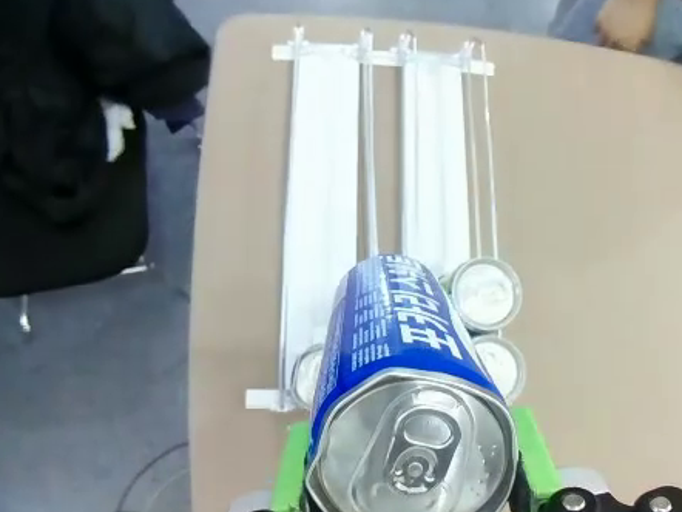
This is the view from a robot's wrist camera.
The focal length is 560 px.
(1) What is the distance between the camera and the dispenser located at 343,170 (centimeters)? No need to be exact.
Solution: 56 centimeters
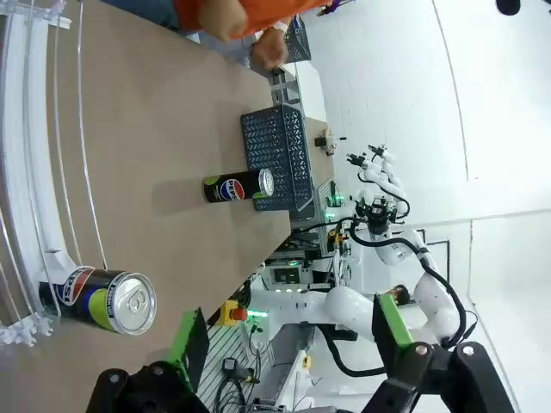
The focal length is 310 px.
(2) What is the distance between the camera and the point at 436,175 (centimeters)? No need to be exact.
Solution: 369 centimeters
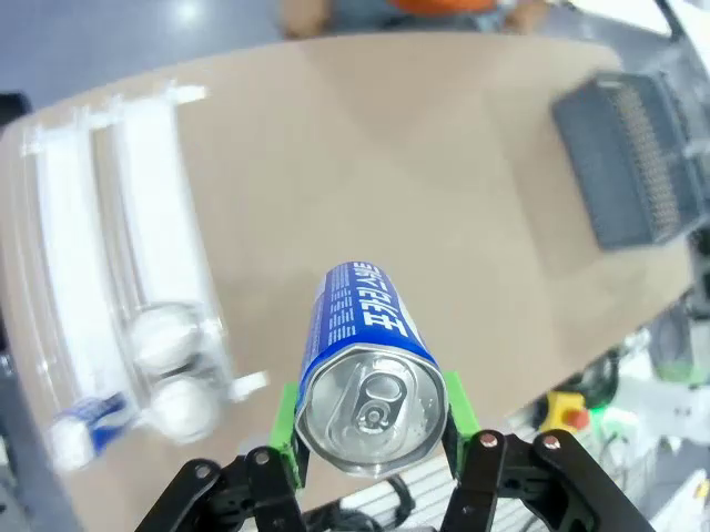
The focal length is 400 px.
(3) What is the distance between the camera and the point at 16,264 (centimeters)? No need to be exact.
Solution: 37 centimeters
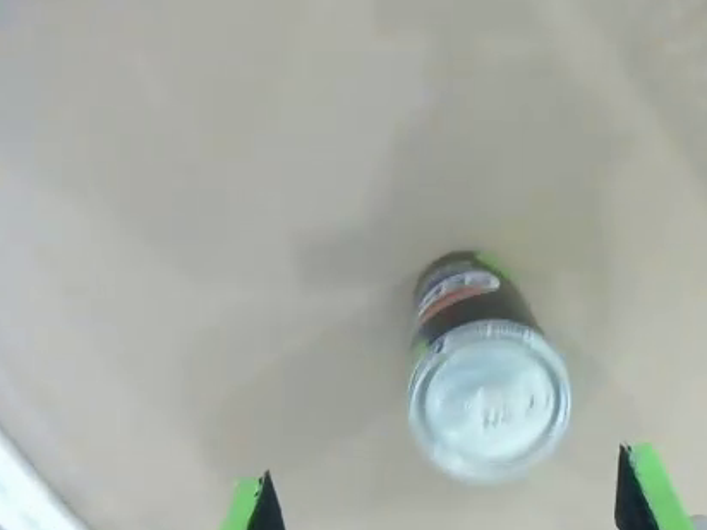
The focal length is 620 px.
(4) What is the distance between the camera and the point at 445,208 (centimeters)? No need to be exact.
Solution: 32 centimeters
